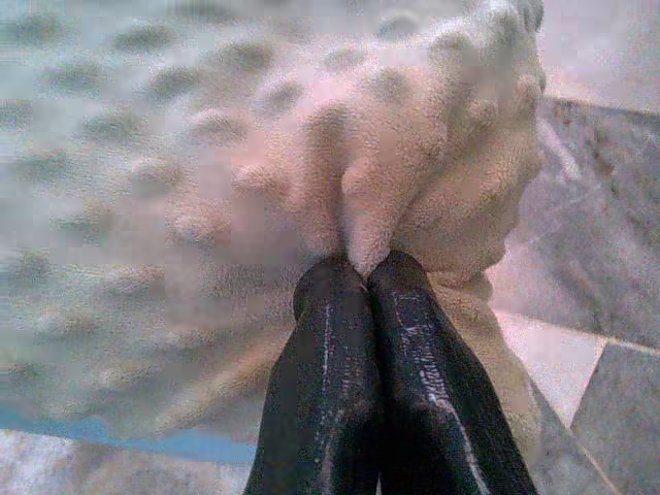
**Which one is more in the foreground, the spot at pixel (x=623, y=351) or the spot at pixel (x=232, y=260)?
(A) the spot at pixel (x=623, y=351)
(B) the spot at pixel (x=232, y=260)**
B

**For the log: distance between the spot at pixel (x=232, y=260) and the spot at pixel (x=615, y=362)?
(A) 0.275m
(B) 0.502m**
B

**which is deeper the spot at pixel (x=296, y=269) or the spot at pixel (x=615, y=220)
(A) the spot at pixel (x=296, y=269)
(B) the spot at pixel (x=615, y=220)**
B

**Depth to the spot at pixel (x=615, y=362), please.
(A) 0.454m
(B) 0.758m**
A

**need distance the spot at pixel (x=448, y=272) to the spot at pixel (x=615, y=220)
(A) 0.241m
(B) 0.500m
(C) 0.721m
(D) 0.347m**
B

**i need the depth for the spot at pixel (x=170, y=334)
(A) 0.101m
(B) 0.056m**
A

**Where along the depth axis is the spot at pixel (x=448, y=272), counting from the camera?
(A) 0.071m
(B) 0.114m**
B

